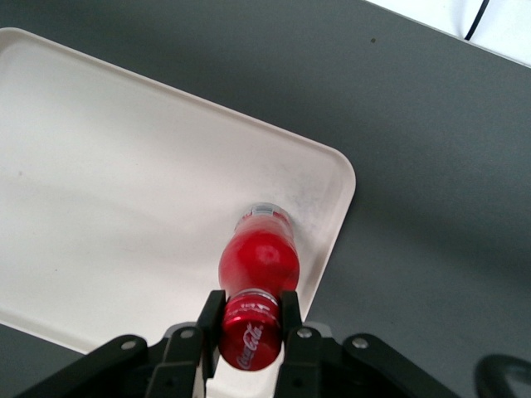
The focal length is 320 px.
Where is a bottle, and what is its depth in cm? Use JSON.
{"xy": [259, 263], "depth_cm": 16.2}
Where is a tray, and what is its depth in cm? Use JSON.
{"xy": [131, 176], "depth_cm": 30.8}
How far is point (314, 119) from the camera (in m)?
0.313
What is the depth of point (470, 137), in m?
0.319
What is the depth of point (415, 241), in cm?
31.7
